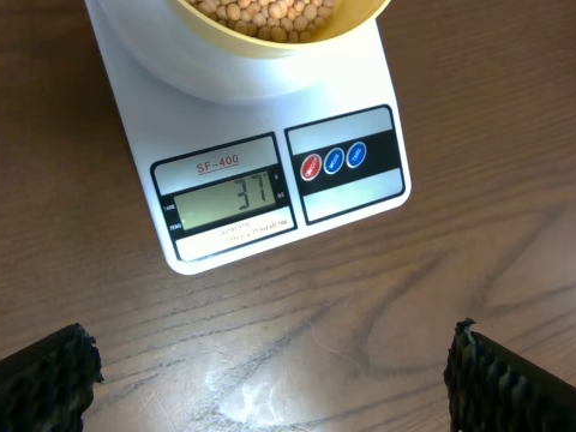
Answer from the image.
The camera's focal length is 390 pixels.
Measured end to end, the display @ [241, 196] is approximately 5.1 centimetres.
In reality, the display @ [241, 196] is 1.8 centimetres wide.
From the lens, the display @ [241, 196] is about 21.0 centimetres away.
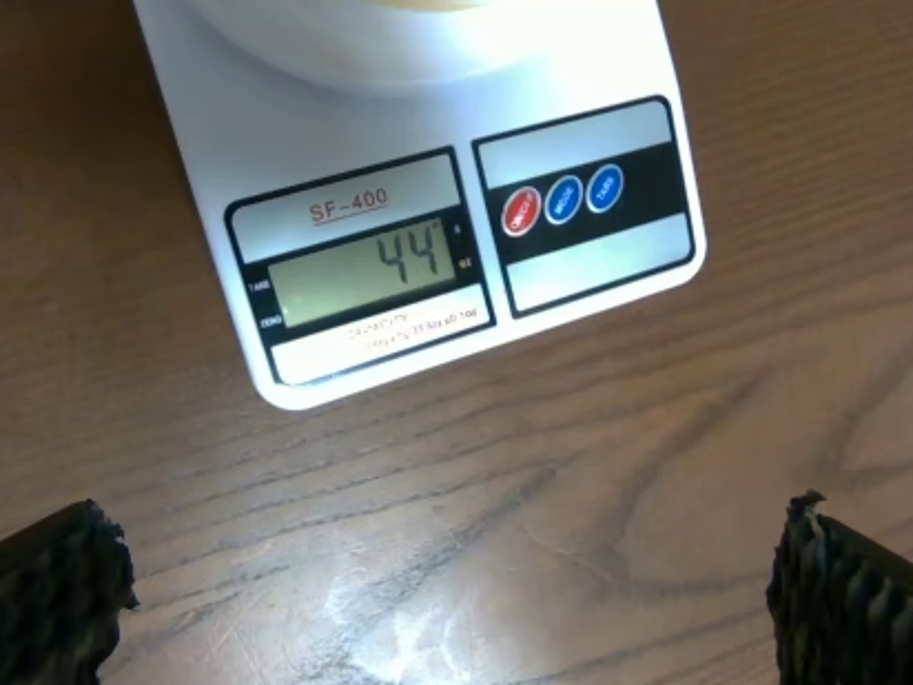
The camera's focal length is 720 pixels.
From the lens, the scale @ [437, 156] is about 20.9 centimetres away.
